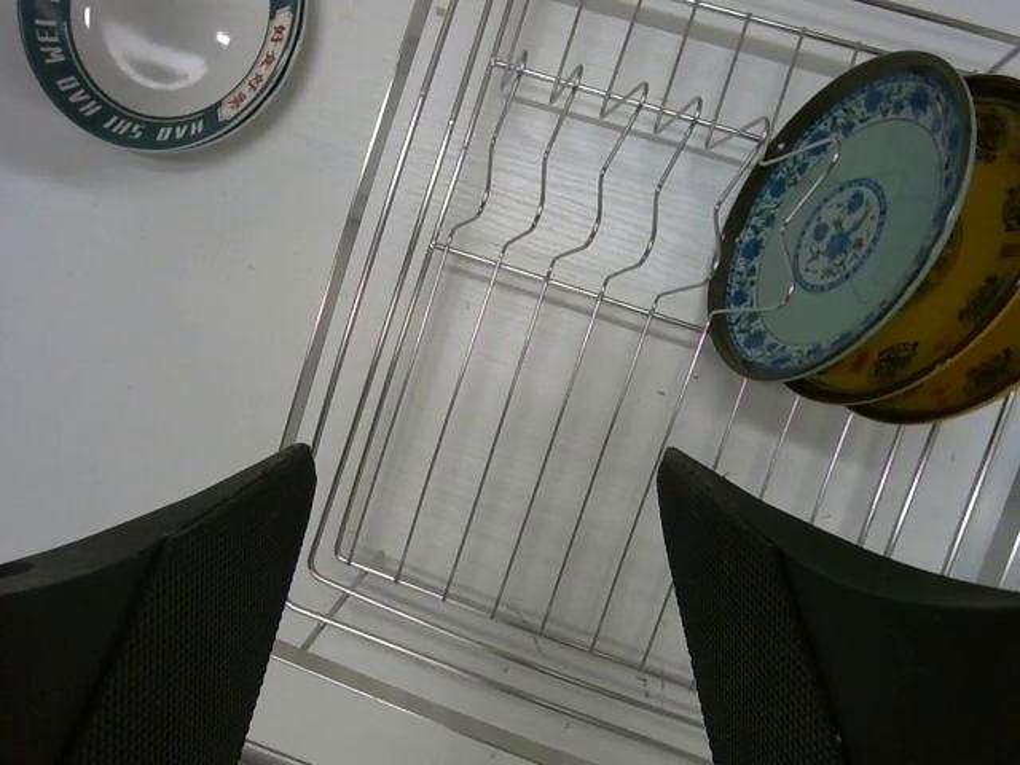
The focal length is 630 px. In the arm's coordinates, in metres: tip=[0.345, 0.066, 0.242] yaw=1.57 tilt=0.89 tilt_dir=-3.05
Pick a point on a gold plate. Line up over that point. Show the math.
Gold plate: pixel (957, 343)
Going straight down, the gripper lands at: (544, 417)
Error right in the picture ~ 0.165 m
Error up in the picture ~ 0.035 m
Picture right, in the arm's axes = (cos(yaw), sin(yaw)) = (cos(1.57), sin(1.57)) = (0.001, 1.000)
Picture up, in the arm's axes = (-sin(yaw), cos(yaw)) = (-1.000, 0.001)
Move = error right * picture right + error up * picture up = 0.165 * (0.001, 1.000) + 0.035 * (-1.000, 0.001) = (-0.035, 0.165) m
Target = tip + move = (0.345, 0.066) + (-0.035, 0.165) = (0.310, 0.231) m
Length of the move = sqrt((-0.035)**2 + 0.165**2) = 0.169 m
Lined up already (within 0.02 m)? 0.169 >= 0.02, so no
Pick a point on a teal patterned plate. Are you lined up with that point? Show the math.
Teal patterned plate: pixel (845, 215)
Going straight down, the gripper lands at: (544, 417)
Error right in the picture ~ 0.142 m
Error up in the picture ~ 0.096 m
Picture right, in the arm's axes = (cos(yaw), sin(yaw)) = (cos(1.57), sin(1.57)) = (0.001, 1.000)
Picture up, in the arm's axes = (-sin(yaw), cos(yaw)) = (-1.000, 0.001)
Move = error right * picture right + error up * picture up = 0.142 * (0.001, 1.000) + 0.096 * (-1.000, 0.001) = (-0.096, 0.142) m
Target = tip + move = (0.345, 0.066) + (-0.096, 0.142) = (0.249, 0.208) m
Length of the move = sqrt((-0.096)**2 + 0.142**2) = 0.171 m
Lined up (within 0.02 m)? 0.171 >= 0.02, so no
